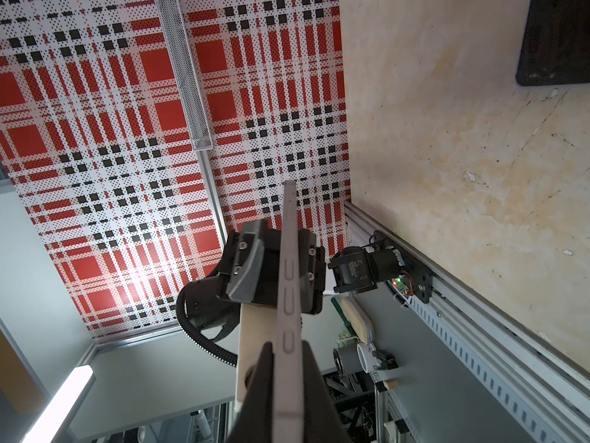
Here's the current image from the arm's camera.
Depth-wise, the phone near 572,41 or the surface at 394,196: which comes first?
[A] the phone near 572,41
[B] the surface at 394,196
=> A
Which has the larger distance to the camera, the surface at 26,191 or the surface at 553,395?
[A] the surface at 26,191
[B] the surface at 553,395
=> A
Work out how far the surface at 245,289 is from the camera's viewpoint.
[A] 9.4 centimeters
[B] 20.4 centimeters
[C] 97.2 centimeters
[D] 44.6 centimeters
=> B
